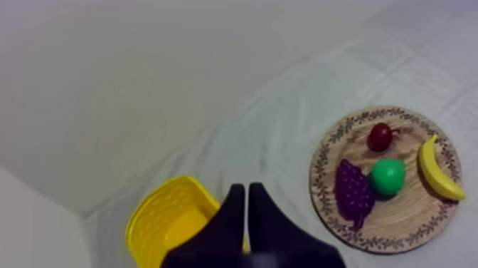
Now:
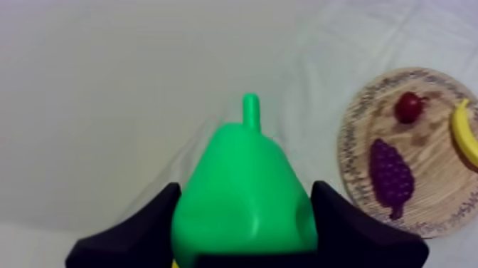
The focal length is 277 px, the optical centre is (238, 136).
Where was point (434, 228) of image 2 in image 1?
[390, 244]
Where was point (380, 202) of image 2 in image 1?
[340, 214]
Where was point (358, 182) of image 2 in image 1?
[323, 195]
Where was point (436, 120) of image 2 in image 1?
[405, 151]
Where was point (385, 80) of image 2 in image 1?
[364, 114]
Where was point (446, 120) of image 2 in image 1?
[415, 152]
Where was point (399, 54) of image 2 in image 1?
[381, 95]
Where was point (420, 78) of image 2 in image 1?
[396, 115]
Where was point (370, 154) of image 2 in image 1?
[337, 172]
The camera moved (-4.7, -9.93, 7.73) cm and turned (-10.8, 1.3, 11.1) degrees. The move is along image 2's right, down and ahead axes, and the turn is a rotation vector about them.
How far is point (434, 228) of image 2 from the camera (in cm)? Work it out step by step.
In image 1: (390, 244)
Lens distortion: too large to triangulate
Estimated depth ~ 36.7 cm
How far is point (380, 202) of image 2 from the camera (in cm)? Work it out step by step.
In image 1: (340, 214)
Lens distortion: too large to triangulate
Estimated depth ~ 42.8 cm
